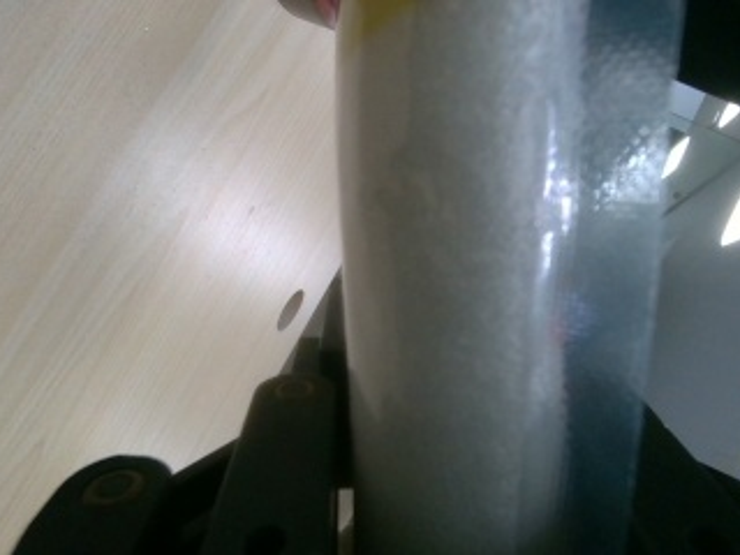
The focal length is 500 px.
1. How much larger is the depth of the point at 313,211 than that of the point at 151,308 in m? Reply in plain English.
It's 0.168 m farther away.
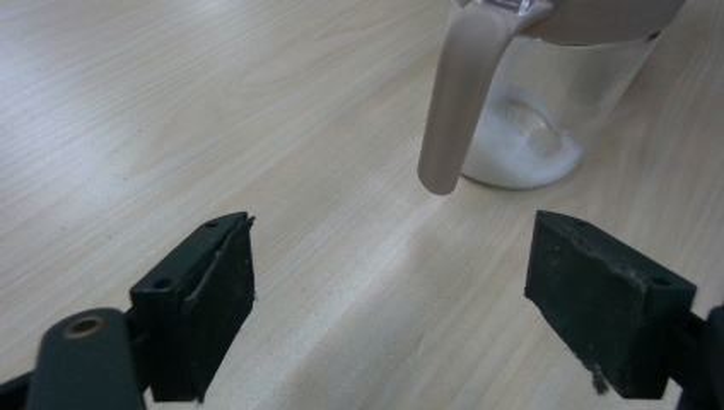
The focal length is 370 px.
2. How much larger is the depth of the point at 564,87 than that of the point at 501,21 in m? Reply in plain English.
It's 0.040 m farther away.
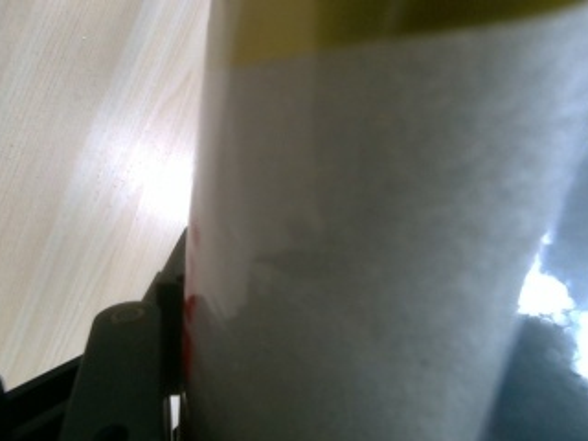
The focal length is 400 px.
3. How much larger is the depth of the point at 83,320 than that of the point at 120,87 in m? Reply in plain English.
It's 0.036 m farther away.
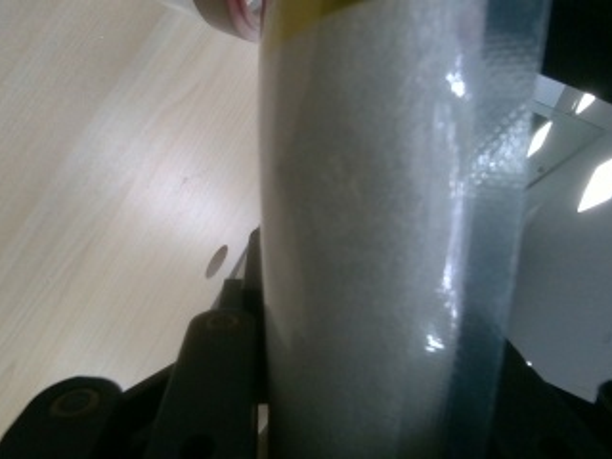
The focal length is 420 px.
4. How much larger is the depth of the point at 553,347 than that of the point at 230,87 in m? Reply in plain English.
It's 1.208 m farther away.
